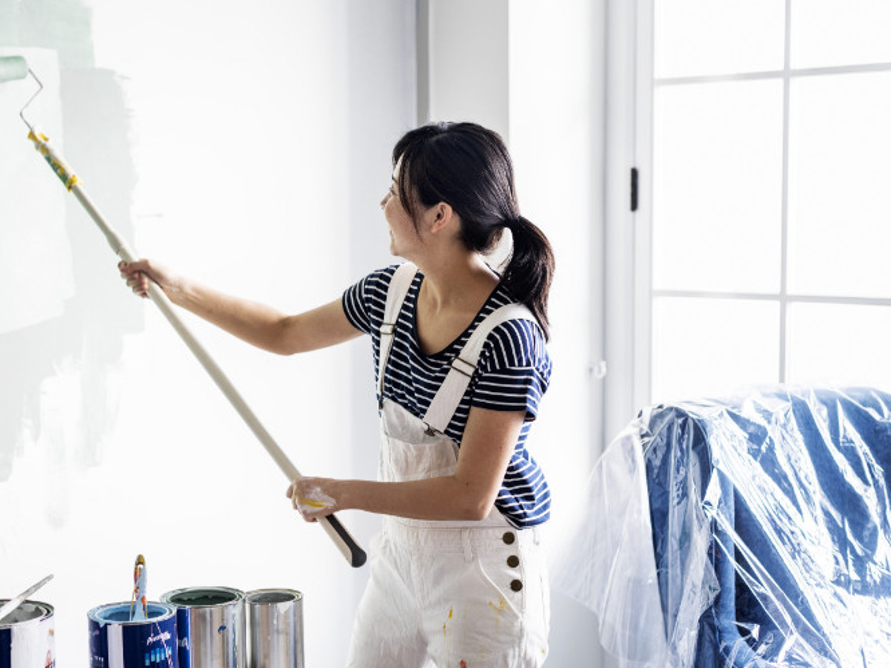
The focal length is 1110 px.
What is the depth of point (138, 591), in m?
1.436
